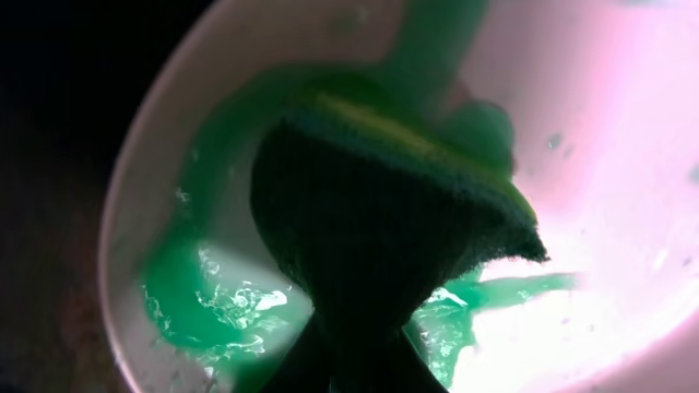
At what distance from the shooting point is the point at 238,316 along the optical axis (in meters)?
0.097

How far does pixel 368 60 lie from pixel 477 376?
0.373 feet

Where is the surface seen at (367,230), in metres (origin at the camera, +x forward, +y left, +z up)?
(0.080, -0.004, -0.008)

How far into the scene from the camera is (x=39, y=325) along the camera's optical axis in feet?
0.295

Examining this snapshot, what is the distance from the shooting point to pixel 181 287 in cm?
9.1

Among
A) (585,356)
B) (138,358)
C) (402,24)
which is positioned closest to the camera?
(402,24)

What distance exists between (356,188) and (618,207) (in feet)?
0.261

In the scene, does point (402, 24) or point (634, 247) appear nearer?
point (402, 24)

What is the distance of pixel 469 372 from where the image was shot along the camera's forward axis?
0.123 meters

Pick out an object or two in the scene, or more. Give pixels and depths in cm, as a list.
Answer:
- plate [612,131]: 8.9 cm

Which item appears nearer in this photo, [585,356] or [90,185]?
[90,185]

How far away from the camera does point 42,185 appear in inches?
2.93

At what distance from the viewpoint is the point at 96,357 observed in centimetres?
9.8

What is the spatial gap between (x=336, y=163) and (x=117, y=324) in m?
0.069

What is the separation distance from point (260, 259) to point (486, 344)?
81mm

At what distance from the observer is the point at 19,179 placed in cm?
7.3

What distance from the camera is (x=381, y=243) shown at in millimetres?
81

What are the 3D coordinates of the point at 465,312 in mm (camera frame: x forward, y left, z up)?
(110, -35, -36)
